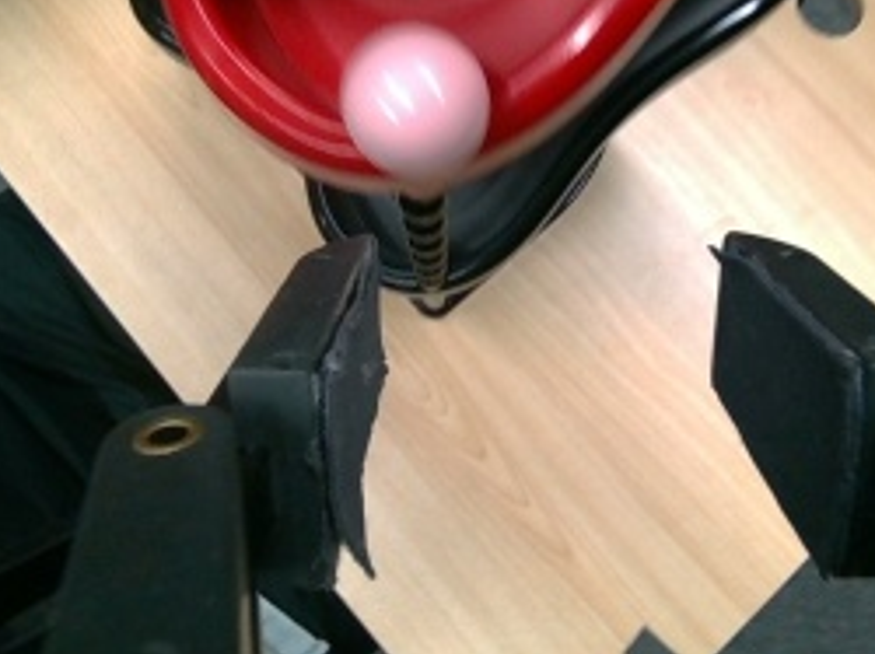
[request] Please work out how wide the pink ball is. Measure in millimeters. Reply in plain English.
[reply] Edge to edge, the pink ball spans 33 millimetres.
[request] How far away from the viewer does the pink ball sit? Measure in millimeters. Reply in plain English.
[reply] The picture puts the pink ball at a depth of 151 millimetres.
